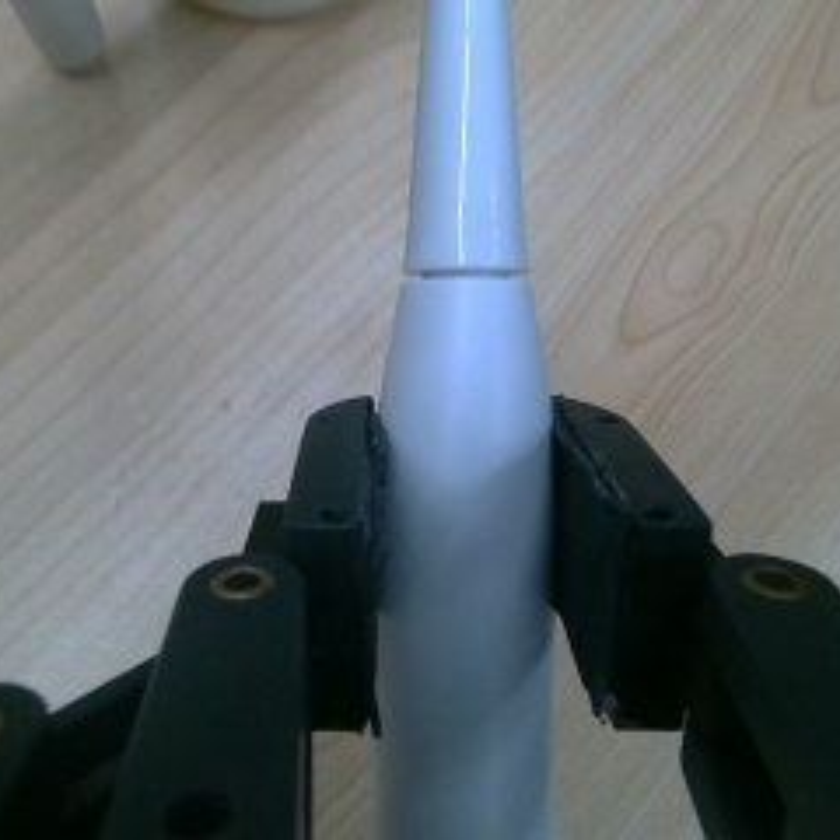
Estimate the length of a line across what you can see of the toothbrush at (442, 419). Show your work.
Actual size ≈ 2.1 cm
Opposite edges: (383, 419), (547, 419)
Size in pixels = 547 − 383 = 164 px
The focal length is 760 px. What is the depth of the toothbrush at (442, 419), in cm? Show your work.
Distance = focal length × actual size ÷ size in pixels = 760 × 2.1 ÷ 164 = 9.7 cm
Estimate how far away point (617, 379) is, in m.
0.192
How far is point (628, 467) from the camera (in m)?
0.086
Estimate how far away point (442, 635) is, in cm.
9.4
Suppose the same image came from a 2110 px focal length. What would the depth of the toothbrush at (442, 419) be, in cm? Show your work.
Distance = focal length × actual size ÷ size in pixels = 2110 × 2.1 ÷ 164 = 27.0 cm
